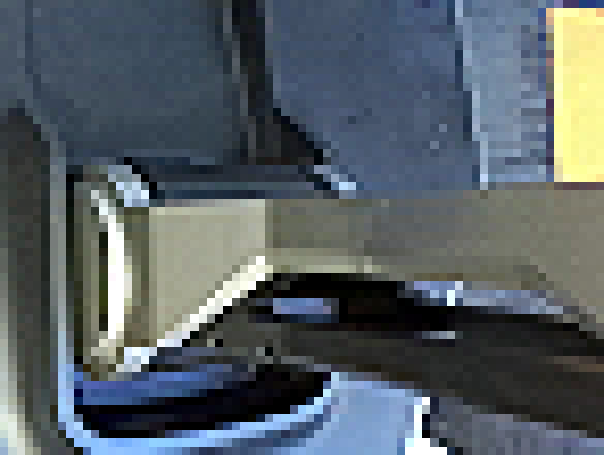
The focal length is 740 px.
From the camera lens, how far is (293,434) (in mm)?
527

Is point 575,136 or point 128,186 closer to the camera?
point 128,186

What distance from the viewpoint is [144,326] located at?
36.2 cm

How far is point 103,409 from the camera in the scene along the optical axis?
47.6cm

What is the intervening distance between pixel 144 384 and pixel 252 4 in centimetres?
29.9

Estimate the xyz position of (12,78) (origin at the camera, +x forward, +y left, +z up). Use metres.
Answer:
(0.432, 0.176, 0.092)

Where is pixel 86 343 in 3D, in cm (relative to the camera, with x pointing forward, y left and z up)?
(39.6, 11.8, -6.4)

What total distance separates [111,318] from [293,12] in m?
0.32

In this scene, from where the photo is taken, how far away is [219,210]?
331 millimetres

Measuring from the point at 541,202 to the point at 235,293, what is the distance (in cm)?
14.2

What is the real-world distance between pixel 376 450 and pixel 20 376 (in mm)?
294

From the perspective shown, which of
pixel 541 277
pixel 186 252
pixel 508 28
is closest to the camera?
pixel 541 277

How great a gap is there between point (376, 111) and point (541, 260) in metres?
0.42

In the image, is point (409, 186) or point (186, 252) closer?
point (186, 252)

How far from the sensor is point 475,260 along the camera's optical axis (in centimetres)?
24.1

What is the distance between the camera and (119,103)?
510mm

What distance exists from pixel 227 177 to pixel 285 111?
15.1 cm

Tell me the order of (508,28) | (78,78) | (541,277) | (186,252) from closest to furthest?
1. (541,277)
2. (186,252)
3. (78,78)
4. (508,28)

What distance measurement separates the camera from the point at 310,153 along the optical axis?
0.58 m

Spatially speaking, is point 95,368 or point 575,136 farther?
point 575,136

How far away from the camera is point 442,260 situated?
0.25 m

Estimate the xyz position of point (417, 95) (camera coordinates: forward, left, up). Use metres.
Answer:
(0.671, -0.094, 0.113)

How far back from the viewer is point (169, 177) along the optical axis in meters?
0.41
